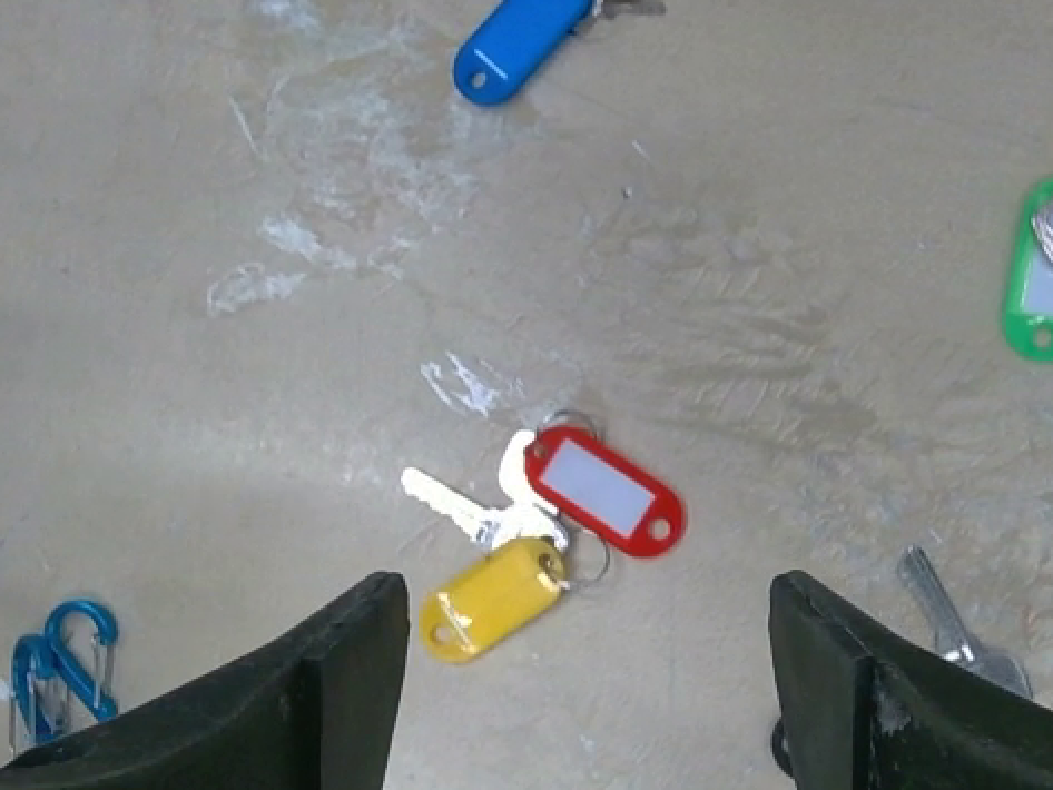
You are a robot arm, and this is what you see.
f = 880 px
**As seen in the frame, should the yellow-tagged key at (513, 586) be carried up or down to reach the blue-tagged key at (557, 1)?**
Up

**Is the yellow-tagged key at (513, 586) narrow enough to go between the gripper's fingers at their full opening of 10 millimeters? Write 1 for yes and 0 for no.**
0

